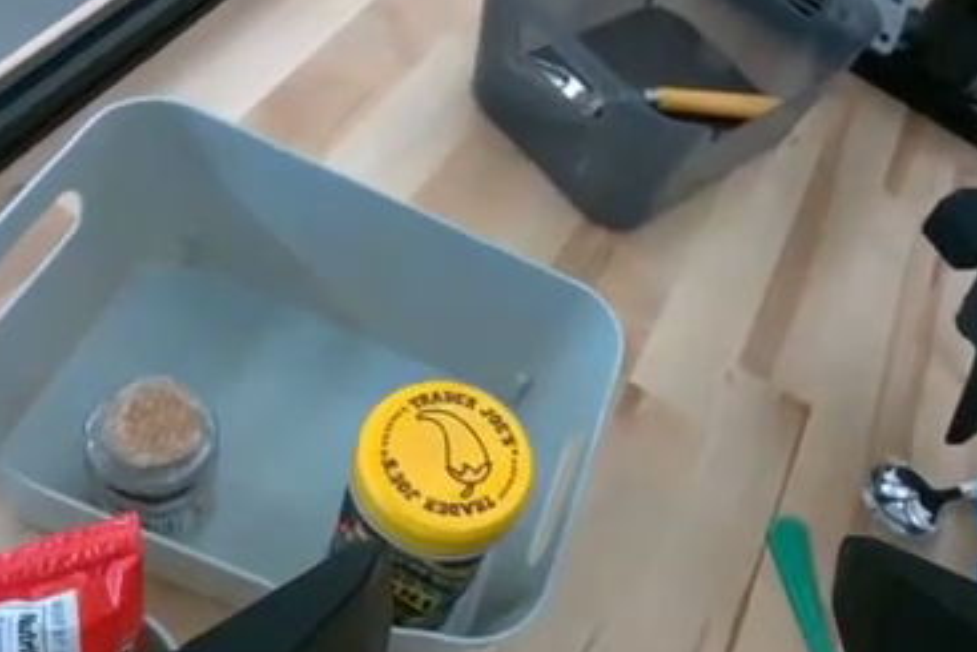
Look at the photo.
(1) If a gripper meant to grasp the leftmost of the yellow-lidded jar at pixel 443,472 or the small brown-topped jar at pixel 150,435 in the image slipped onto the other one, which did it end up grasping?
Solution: the yellow-lidded jar
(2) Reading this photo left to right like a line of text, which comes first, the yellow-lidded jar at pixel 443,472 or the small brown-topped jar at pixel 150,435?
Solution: the small brown-topped jar
